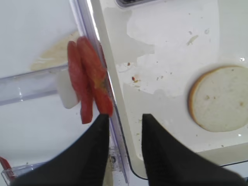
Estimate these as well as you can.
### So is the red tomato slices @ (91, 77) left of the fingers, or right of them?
left

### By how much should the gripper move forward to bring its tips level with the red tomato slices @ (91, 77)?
around 8.5 centimeters

